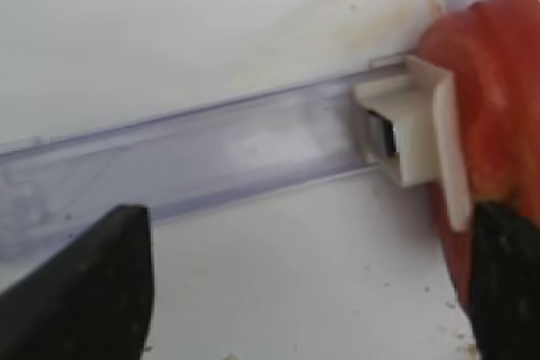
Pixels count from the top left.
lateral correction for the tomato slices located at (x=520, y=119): right
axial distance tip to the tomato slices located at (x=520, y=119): 4.2 cm
